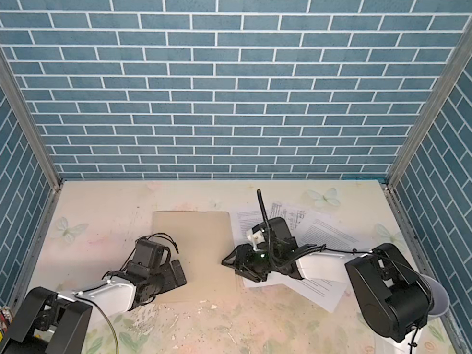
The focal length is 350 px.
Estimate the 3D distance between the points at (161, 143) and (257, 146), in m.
0.316
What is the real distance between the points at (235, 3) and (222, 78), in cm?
19.6
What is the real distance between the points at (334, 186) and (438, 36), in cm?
51.3
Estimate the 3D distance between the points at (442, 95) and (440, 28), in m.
0.195
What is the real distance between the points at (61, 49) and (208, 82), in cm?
39.4
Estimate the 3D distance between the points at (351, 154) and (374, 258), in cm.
69.0
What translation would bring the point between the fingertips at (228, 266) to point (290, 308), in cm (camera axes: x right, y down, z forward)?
16.3, 10.5, -4.7
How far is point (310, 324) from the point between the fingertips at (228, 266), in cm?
26.1
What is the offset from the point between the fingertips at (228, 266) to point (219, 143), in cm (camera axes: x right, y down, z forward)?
-2.0, -37.9, 17.4
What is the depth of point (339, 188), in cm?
124.4
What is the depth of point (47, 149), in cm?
117.4
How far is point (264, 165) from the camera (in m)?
1.238
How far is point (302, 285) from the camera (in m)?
0.982
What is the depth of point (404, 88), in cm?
101.4
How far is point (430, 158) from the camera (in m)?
1.078
